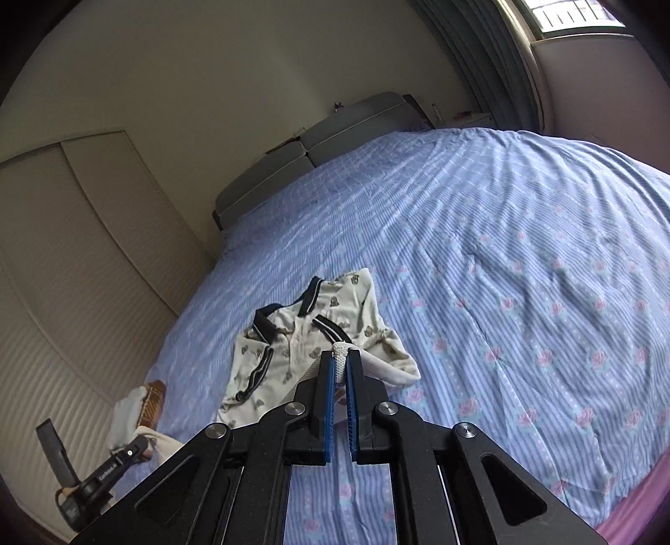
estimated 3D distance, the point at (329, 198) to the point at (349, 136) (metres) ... 0.94
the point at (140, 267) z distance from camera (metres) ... 1.51
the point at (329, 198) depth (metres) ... 1.06
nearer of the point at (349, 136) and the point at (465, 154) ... point at (465, 154)
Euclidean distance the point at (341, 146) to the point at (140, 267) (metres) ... 1.74
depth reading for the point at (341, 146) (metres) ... 1.68
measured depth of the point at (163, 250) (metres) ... 1.81
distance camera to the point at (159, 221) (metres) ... 1.86
